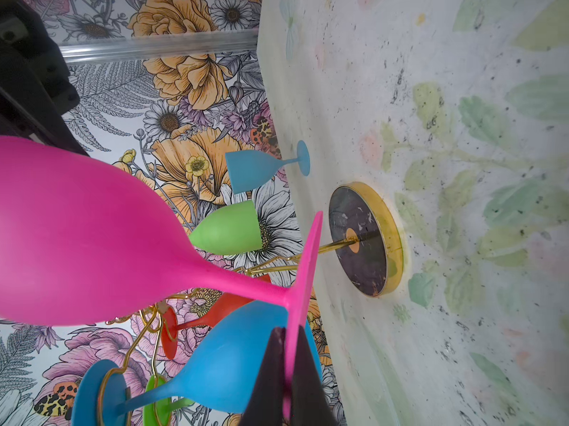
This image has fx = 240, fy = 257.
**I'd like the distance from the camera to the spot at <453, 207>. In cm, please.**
20.5 cm

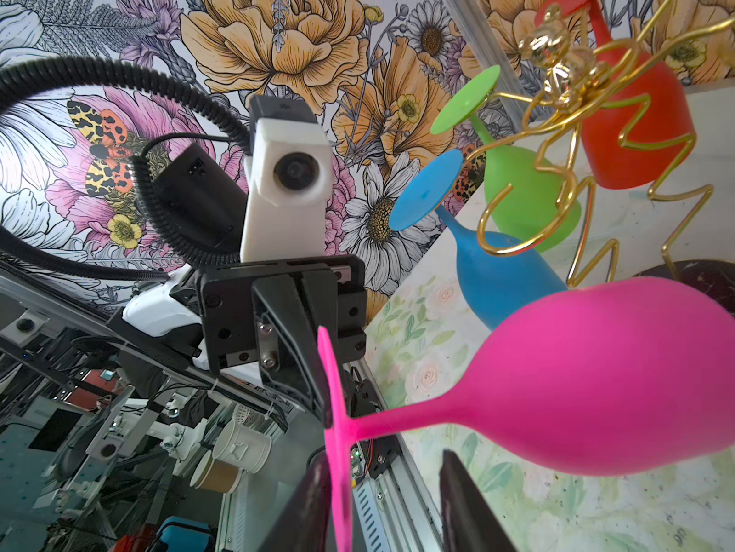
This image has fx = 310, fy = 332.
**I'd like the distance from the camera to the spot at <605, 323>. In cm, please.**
11.6 cm

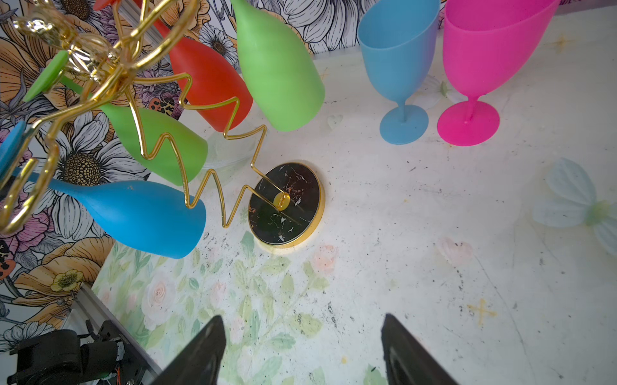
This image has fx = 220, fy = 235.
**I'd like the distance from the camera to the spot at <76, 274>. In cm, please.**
62.4 cm

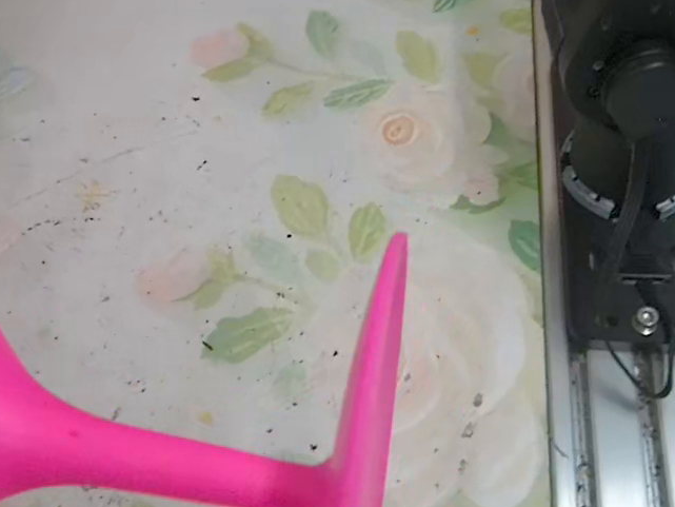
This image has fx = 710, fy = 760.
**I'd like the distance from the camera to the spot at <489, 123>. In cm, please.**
44.7 cm

